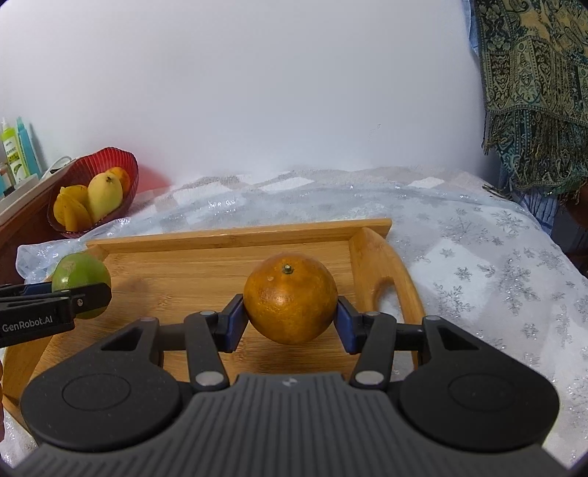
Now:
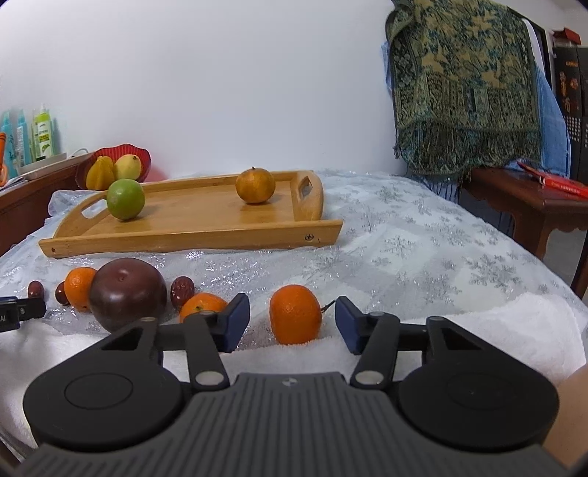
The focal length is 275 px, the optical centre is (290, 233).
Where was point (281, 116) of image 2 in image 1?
[321, 87]
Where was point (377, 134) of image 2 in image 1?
[457, 114]
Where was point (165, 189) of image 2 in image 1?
[141, 250]
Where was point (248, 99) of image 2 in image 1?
[268, 65]
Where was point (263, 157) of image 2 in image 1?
[297, 149]
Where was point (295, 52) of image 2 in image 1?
out of view
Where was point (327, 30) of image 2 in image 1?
out of view
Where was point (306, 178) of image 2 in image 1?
[387, 280]
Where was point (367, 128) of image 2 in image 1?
[445, 105]
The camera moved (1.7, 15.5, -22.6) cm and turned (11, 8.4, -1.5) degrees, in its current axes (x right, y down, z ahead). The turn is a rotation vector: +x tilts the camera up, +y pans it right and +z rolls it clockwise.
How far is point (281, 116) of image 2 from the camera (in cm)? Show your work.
Same point in image 1: (321, 87)
Lens distortion: too large to triangulate
Depth by eye ≈ 73.1 cm
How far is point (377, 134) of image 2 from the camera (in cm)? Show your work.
Same point in image 1: (457, 114)
Lens distortion: too large to triangulate
Depth by eye ≈ 76.0 cm
